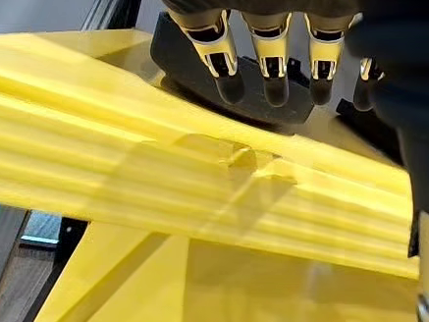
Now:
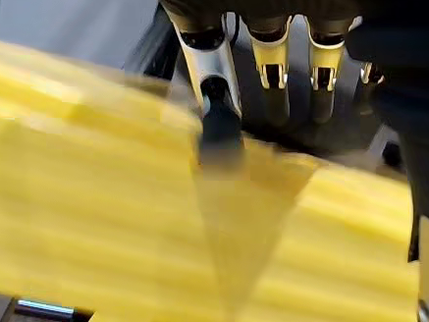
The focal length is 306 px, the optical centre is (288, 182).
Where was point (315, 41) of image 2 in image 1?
on the gripper
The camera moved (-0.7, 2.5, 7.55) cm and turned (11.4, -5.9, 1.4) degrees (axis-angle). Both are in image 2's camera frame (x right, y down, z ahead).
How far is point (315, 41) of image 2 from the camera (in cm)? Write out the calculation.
Same point in image 1: it moves with the camera, so can't triangulate
Depth ≈ 15.3 cm
